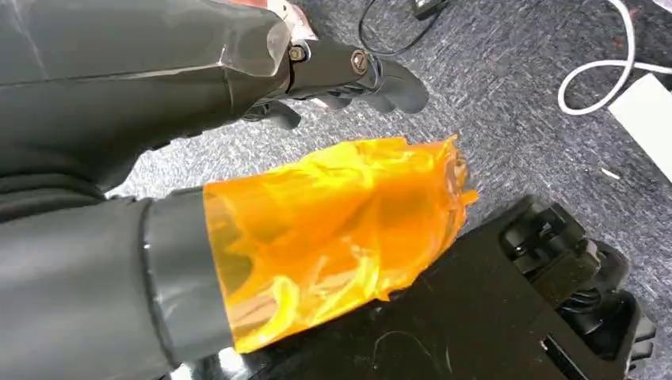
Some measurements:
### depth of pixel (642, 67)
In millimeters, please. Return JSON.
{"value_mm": 447}

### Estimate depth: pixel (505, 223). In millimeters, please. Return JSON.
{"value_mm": 172}

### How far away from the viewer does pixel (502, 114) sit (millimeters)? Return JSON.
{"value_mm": 537}

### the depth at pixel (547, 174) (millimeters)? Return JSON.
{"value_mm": 506}

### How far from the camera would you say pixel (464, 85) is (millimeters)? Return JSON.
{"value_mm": 567}

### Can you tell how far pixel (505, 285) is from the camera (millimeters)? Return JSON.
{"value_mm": 146}

